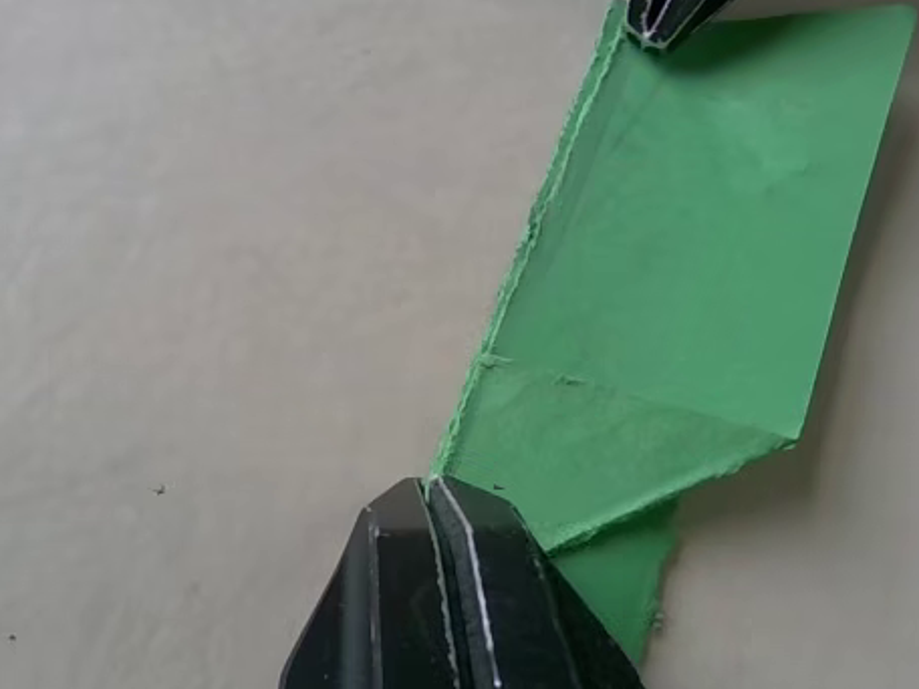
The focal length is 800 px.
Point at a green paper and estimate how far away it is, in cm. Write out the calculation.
Location: (649, 357)
Endpoints: (524, 236), (821, 351)
Apparent size = sqrt((821 - 524)^2 + (351 - 236)^2) = 318 px
Actual size ≈ 4.5 cm
Depth = focal length * actual size / apparent size = 800 * 4.5 / 318 = 11.3 cm
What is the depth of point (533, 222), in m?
0.122
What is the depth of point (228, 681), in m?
0.095
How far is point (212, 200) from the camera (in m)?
0.120
